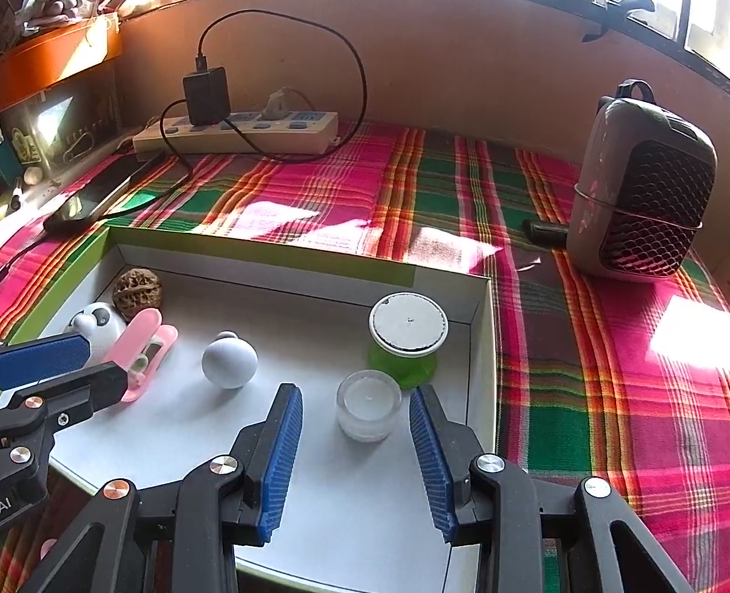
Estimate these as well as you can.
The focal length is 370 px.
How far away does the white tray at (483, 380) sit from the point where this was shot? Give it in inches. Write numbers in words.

six inches

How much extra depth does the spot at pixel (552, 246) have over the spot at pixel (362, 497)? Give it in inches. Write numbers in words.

five inches

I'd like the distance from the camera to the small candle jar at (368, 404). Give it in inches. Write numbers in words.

six inches

